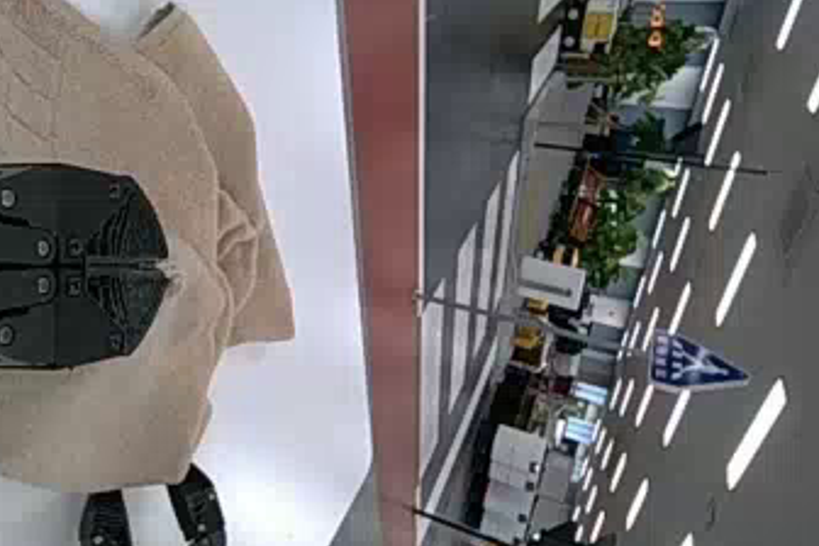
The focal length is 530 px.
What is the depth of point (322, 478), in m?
0.82
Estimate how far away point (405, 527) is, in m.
5.32
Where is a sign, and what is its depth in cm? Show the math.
Location: (691, 369)
Opposite edges: (652, 361), (727, 361)
Span in the image = 727 - 652 = 75 px
Physical span ≈ 42.8 cm
Depth = focal length · physical span / span in the image = 530 · 42.8 / 75 = 302.5 cm
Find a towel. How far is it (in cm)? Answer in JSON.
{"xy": [69, 96], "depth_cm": 29.6}
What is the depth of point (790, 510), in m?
3.72
